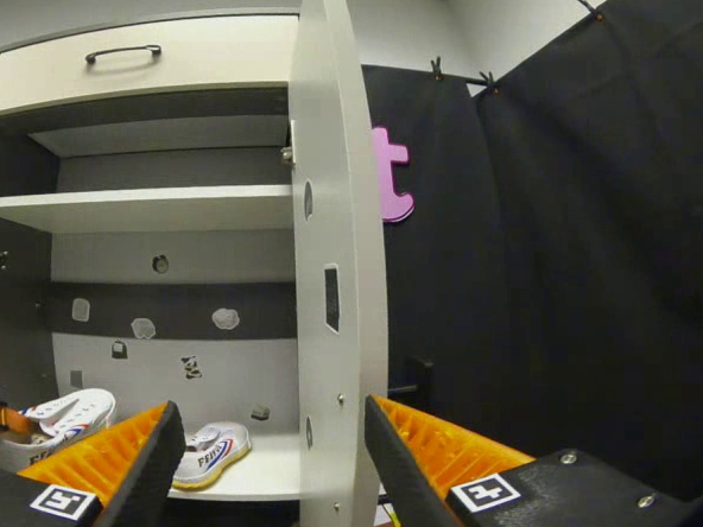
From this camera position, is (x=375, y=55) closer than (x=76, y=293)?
No

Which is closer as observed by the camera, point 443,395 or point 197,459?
point 197,459

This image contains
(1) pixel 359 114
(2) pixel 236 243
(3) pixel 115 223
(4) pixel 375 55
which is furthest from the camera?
(4) pixel 375 55

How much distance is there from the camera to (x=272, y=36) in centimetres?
45.6

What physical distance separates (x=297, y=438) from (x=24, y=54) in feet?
3.074

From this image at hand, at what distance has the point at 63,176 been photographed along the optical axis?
0.595m

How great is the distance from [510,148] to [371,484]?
1027 millimetres

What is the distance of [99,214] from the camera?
0.479 metres

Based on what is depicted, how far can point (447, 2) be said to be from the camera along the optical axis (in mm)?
1695

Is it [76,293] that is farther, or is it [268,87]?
[76,293]

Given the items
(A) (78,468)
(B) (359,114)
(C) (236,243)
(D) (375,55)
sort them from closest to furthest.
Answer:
(A) (78,468), (B) (359,114), (C) (236,243), (D) (375,55)

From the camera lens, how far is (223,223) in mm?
627

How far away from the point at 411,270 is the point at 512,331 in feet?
1.140

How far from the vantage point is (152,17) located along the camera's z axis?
0.414 metres

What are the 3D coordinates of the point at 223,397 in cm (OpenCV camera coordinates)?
(-23.5, 30.5, 67.0)

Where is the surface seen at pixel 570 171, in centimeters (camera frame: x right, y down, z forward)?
(54.9, -22.8, 78.1)

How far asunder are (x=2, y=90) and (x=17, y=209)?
23.6 cm

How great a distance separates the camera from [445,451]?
0.355ft

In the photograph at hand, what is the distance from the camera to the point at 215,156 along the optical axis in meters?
0.691

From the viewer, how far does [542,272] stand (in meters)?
0.866

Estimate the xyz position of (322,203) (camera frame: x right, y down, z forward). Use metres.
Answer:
(-0.019, -0.046, 0.252)

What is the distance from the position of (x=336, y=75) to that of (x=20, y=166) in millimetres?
635

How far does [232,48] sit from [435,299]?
0.724 meters
